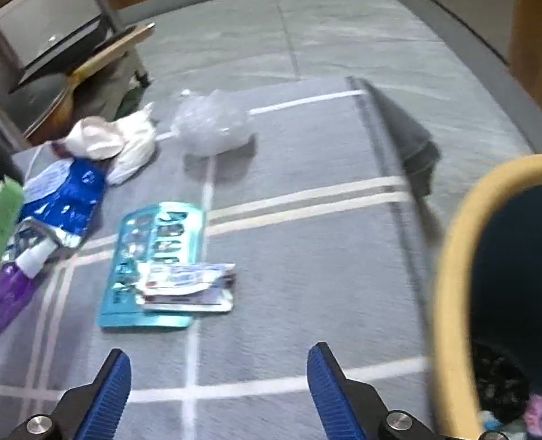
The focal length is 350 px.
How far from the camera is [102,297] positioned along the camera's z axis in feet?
0.730

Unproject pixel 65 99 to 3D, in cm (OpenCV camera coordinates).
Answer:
(-36.1, -23.2, 53.7)

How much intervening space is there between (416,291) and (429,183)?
31.7 centimetres

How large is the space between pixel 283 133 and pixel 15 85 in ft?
2.999

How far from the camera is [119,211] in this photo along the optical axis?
28.2cm

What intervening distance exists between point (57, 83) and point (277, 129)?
0.513m

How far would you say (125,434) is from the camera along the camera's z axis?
0.163m

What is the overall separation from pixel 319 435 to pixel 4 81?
112.3 centimetres

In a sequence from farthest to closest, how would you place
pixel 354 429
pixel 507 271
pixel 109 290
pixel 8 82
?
pixel 8 82, pixel 507 271, pixel 109 290, pixel 354 429

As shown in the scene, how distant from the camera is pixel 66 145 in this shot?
272mm

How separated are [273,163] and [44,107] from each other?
469 millimetres

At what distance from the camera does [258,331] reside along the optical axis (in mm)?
194

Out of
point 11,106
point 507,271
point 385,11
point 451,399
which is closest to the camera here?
point 451,399

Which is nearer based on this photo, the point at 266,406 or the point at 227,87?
the point at 266,406

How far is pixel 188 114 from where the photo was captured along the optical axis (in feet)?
0.867

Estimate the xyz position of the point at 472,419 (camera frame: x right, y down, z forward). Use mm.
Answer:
(90, 79, 115)

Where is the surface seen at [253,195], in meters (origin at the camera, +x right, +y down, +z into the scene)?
(-0.013, -0.019, 0.262)

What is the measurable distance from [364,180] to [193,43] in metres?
1.042

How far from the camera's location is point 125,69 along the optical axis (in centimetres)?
79.2

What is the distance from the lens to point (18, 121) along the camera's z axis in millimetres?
490

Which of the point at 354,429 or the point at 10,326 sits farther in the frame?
the point at 10,326

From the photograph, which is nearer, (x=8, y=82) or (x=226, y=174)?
(x=226, y=174)

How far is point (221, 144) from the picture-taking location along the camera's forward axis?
0.883ft
